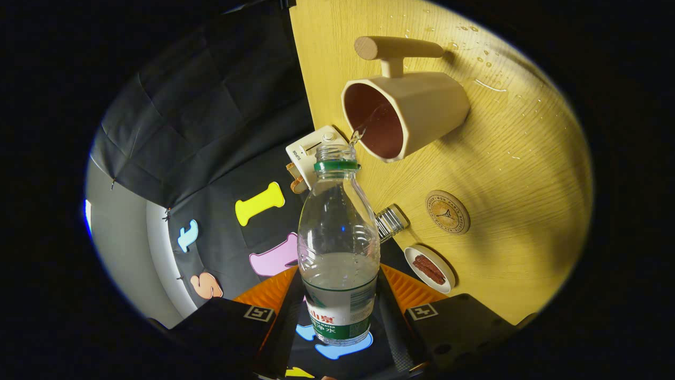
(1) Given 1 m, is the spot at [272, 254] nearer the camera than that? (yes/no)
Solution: Yes
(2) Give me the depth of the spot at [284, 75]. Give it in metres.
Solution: Roughly 0.663 m
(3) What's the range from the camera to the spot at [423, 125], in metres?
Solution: Roughly 0.108 m
